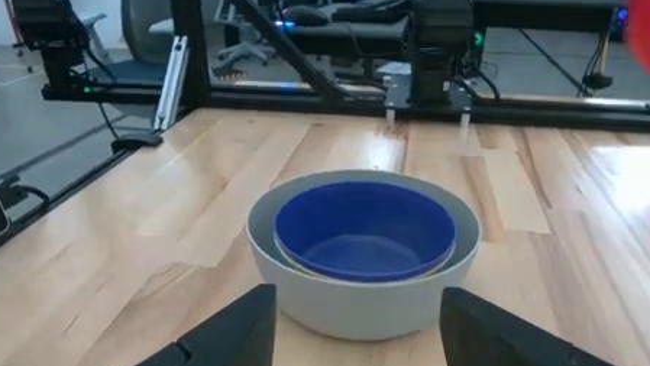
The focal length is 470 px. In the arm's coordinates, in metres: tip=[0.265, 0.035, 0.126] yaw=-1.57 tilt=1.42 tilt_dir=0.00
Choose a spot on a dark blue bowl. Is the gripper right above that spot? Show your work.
Dark blue bowl: pixel (364, 232)
Spot straight below the gripper: below the picture
Offset right in the picture: about 0.023 m
Offset up in the picture: about 0.243 m
Picture right, in the arm's axes = (cos(yaw), sin(yaw)) = (cos(-1.57), sin(-1.57)) = (0.001, -1.000)
Picture up, in the arm's axes = (-sin(yaw), cos(yaw)) = (1.000, 0.001)
Move = offset right * picture right + offset up * picture up = 0.023 * (0.001, -1.000) + 0.243 * (1.000, 0.001) = (0.243, -0.023) m
Goal = tip + move = (0.265, 0.035) + (0.243, -0.023) = (0.508, 0.012) m
Length of the move = sqrt(0.243^2 + (-0.023)^2) = 0.244 m
Lined up (within 0.02 m)? 0.244 >= 0.02, so no
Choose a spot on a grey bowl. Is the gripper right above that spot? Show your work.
Grey bowl: pixel (351, 311)
Spot straight below the gripper: below the picture
Offset right in the picture: about 0.006 m
Offset up in the picture: about 0.129 m
Picture right, in the arm's axes = (cos(yaw), sin(yaw)) = (cos(-1.57), sin(-1.57)) = (0.001, -1.000)
Picture up, in the arm's axes = (-sin(yaw), cos(yaw)) = (1.000, 0.001)
Move = offset right * picture right + offset up * picture up = 0.006 * (0.001, -1.000) + 0.129 * (1.000, 0.001) = (0.129, -0.006) m
Goal = tip + move = (0.265, 0.035) + (0.129, -0.006) = (0.394, 0.029) m
Length of the move = sqrt(0.129^2 + (-0.006)^2) = 0.129 m
Lined up (within 0.02 m)? 0.129 >= 0.02, so no
